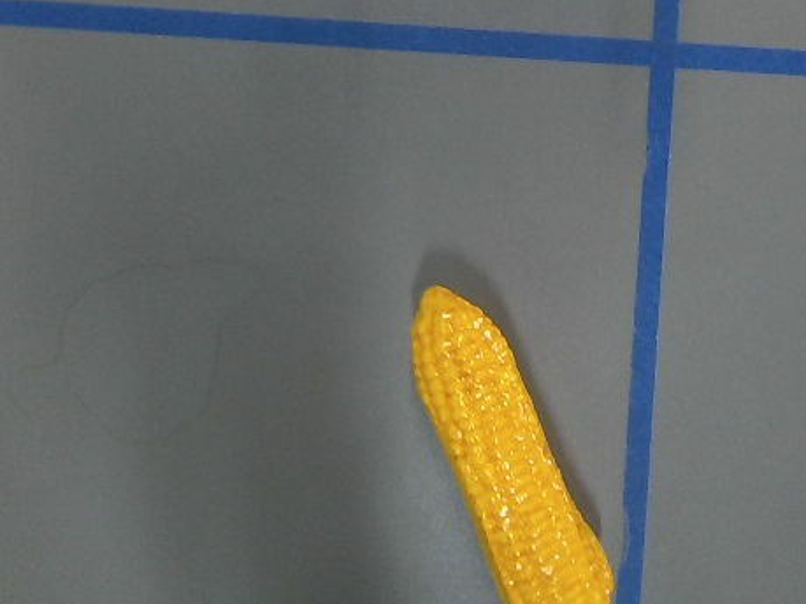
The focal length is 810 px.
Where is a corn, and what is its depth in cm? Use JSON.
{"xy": [510, 481], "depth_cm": 29.0}
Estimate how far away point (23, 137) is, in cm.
30.7
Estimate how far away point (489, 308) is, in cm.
32.1
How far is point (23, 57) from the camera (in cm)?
30.6
